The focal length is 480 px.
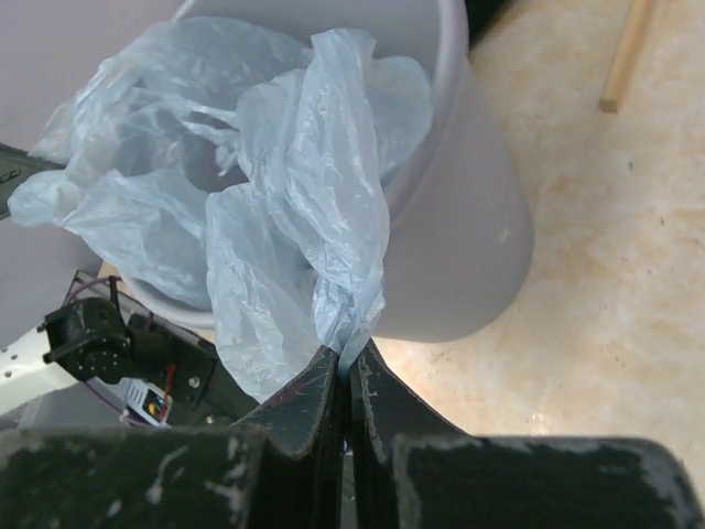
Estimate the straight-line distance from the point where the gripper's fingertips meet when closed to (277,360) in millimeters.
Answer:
26

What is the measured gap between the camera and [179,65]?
304 millimetres

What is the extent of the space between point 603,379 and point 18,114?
32.98 inches

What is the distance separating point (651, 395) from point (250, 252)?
1.093ft

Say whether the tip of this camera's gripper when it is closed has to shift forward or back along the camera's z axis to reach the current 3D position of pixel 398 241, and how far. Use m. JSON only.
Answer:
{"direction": "forward", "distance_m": 0.095}

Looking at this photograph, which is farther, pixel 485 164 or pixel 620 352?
pixel 620 352

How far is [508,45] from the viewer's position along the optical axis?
0.493 m

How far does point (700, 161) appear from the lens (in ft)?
1.220

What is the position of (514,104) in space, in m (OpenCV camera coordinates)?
(0.162, -0.160, 0.472)

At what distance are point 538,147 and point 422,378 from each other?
0.245m

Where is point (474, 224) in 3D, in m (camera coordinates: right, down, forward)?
(0.075, -0.025, 0.292)

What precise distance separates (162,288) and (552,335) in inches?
12.13

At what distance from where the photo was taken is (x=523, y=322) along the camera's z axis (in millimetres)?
413

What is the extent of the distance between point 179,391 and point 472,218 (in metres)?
0.478

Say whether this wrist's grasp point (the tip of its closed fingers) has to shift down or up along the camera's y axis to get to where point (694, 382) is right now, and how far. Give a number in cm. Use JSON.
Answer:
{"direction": "down", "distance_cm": 6.5}

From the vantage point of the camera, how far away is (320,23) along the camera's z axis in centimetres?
32.5

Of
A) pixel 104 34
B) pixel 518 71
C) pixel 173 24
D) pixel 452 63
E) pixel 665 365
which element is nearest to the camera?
pixel 452 63

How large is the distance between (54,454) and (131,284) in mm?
261

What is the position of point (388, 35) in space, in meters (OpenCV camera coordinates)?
(0.023, -0.148, 0.307)

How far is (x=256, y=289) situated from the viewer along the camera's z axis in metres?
0.163

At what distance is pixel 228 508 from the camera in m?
0.030

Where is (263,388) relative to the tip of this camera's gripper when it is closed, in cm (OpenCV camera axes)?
(-2.8, 1.9, 0.8)

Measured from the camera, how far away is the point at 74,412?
71.5cm

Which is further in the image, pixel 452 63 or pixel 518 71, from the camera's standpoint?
pixel 518 71

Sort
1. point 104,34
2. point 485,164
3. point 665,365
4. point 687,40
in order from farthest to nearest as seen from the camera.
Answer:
point 104,34
point 687,40
point 665,365
point 485,164

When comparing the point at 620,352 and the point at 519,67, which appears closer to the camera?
the point at 620,352

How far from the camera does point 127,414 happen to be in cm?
66.0
